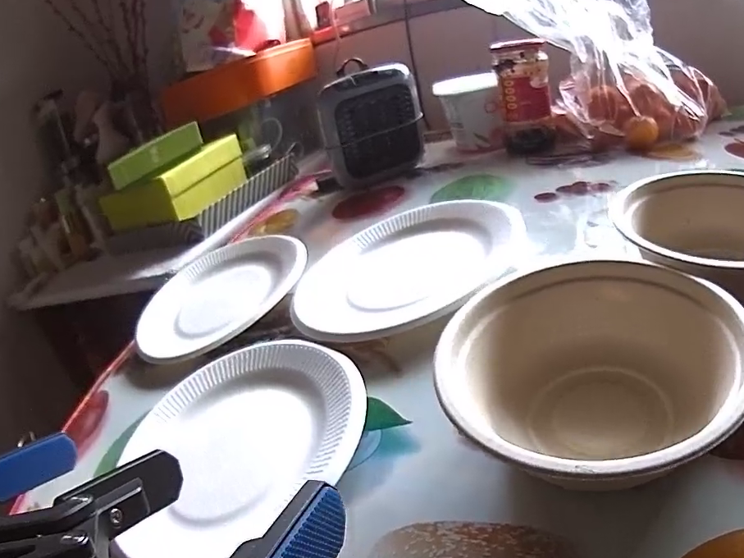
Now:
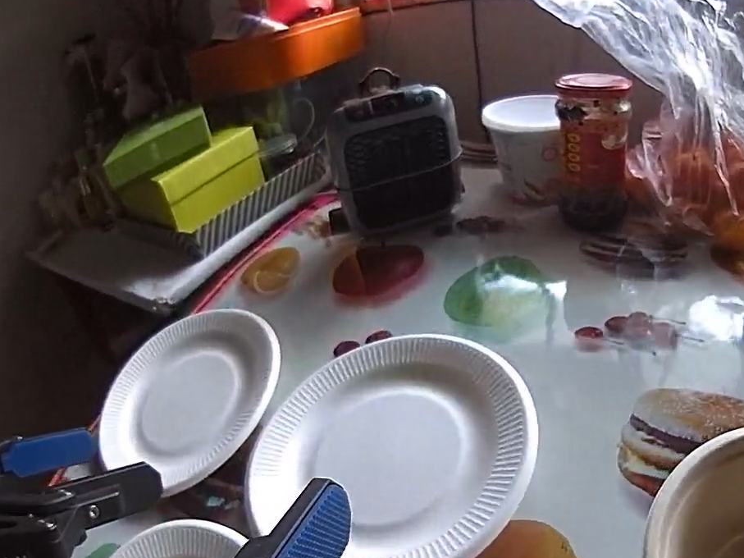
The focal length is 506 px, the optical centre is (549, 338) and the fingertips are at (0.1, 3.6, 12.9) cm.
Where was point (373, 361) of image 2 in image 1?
[386, 229]
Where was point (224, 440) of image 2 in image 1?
[265, 301]
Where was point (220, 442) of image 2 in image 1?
[261, 304]
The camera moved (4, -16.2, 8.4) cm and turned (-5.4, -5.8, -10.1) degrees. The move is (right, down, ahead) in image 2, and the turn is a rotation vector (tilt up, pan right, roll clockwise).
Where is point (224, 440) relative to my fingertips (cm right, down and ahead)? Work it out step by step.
In image 1: (265, 301)
Lens distortion: too large to triangulate
Estimated depth ≈ 27.5 cm
Right of the camera ≈ -21.2 cm
Down from the camera ≈ 6.7 cm
Offset = (right, down, depth) - fingertips = (-21.2, 6.7, 27.5) - (0.1, 3.6, 12.9) = (-21.3, 3.1, 14.6) cm
Between the fingers? no
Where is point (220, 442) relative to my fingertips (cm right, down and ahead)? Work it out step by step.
In image 1: (261, 304)
Lens distortion: too large to triangulate
Estimated depth ≈ 27.5 cm
Right of the camera ≈ -21.5 cm
Down from the camera ≈ 6.9 cm
Offset = (right, down, depth) - fingertips = (-21.5, 6.9, 27.5) - (0.1, 3.6, 12.9) = (-21.6, 3.3, 14.6) cm
Between the fingers? no
